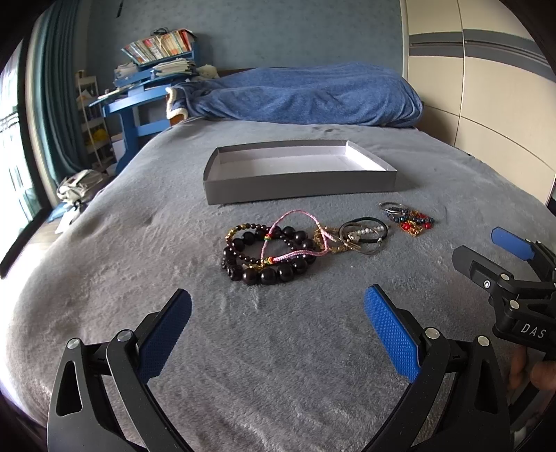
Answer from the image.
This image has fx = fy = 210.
How far away does point 193,106 sit from the point where this was shot (centimeters)? 88.6 cm, roughly.
What's the range from the camera to point 276,242 (centimeters)? Approximately 22.2 cm.
For this photo, is point 412,307 or point 325,360 closer to the camera? It's point 325,360.
how far away is point 160,226 from the camera in this shot
(in centimeters) Somewhere near 25.0 cm.
How far does point 214,121 lie from the point of view of this shot (centimeters)? About 93.0 cm.
Looking at this photo, what's the depth of point 115,101 (centimeters)? Maybe 103.1 cm.
